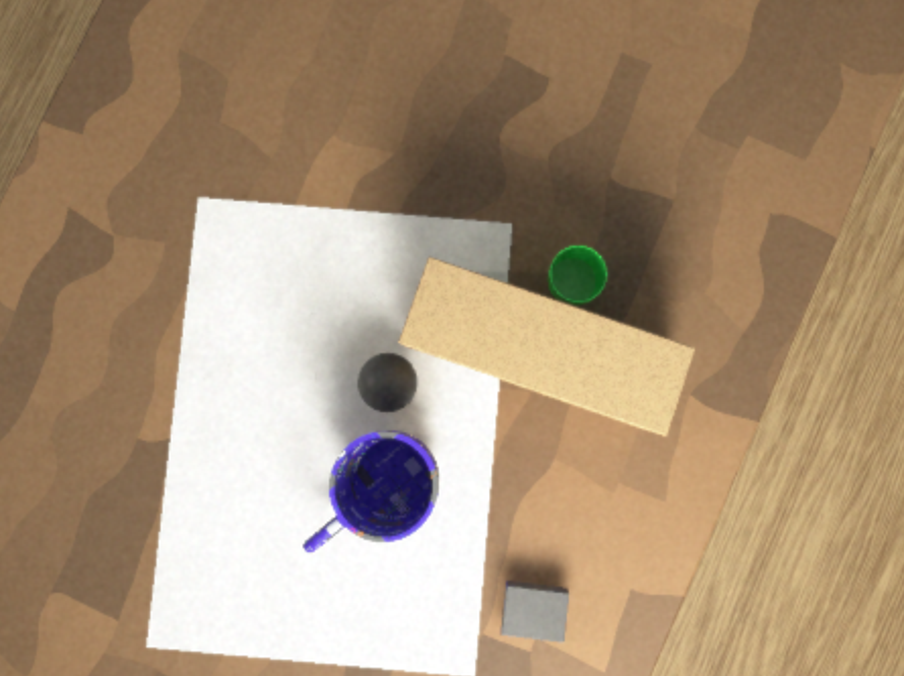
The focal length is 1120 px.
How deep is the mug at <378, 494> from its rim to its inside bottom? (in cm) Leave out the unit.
8.3
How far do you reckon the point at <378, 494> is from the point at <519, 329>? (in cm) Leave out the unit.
17.8
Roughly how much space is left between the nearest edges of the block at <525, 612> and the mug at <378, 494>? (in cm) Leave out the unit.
7.6
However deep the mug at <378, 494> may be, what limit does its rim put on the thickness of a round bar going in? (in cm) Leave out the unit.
6.4
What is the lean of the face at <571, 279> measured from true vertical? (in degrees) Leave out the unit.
90
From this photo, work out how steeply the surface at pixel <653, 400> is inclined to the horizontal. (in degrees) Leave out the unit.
0
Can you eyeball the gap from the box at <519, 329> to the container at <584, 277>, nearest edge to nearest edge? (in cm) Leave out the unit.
0.6
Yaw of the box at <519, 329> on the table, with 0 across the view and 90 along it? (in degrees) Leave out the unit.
19
